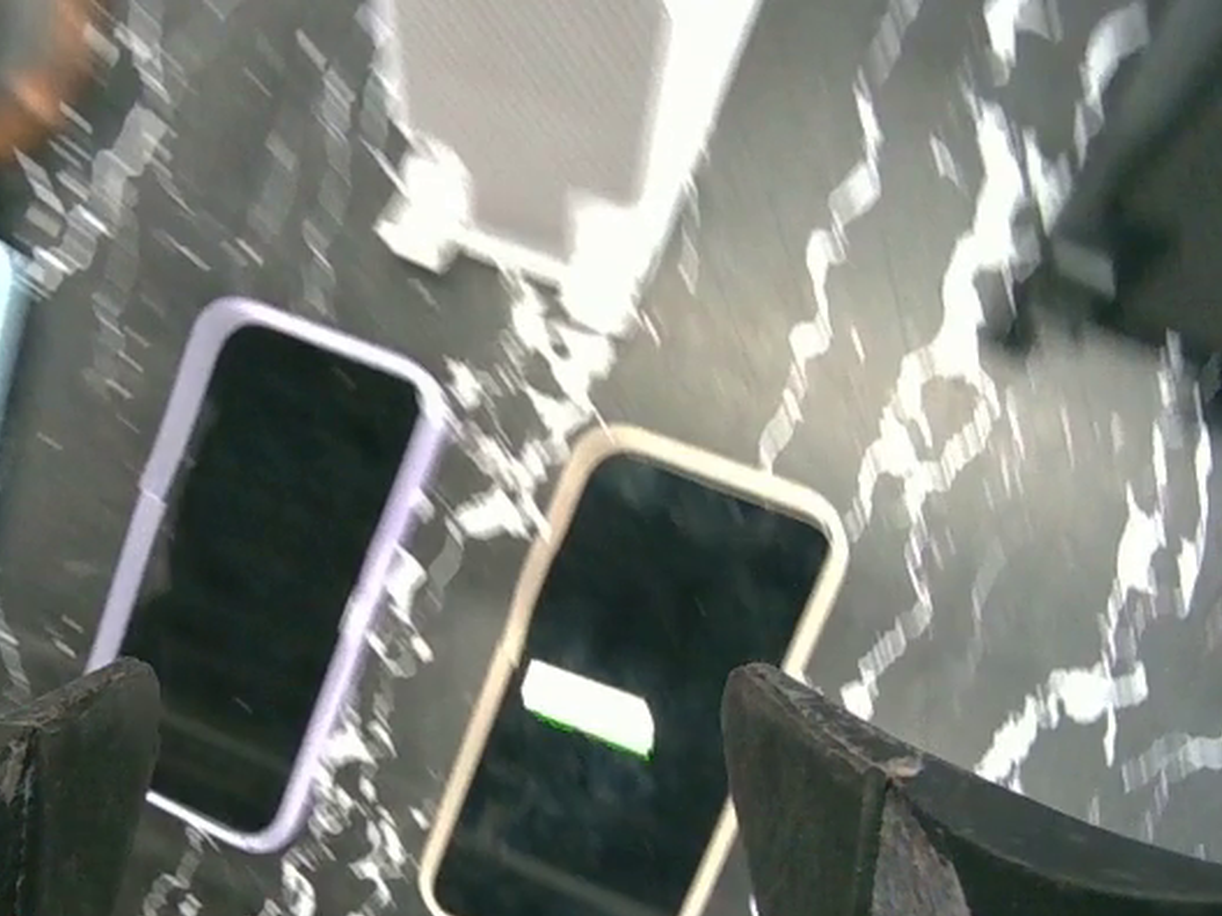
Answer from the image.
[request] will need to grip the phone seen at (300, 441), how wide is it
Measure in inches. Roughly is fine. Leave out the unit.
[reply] 3
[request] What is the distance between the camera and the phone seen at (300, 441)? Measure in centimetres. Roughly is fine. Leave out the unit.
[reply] 29
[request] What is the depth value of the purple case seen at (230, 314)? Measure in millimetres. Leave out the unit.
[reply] 291
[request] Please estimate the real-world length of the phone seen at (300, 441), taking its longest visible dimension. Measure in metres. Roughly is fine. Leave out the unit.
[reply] 0.16
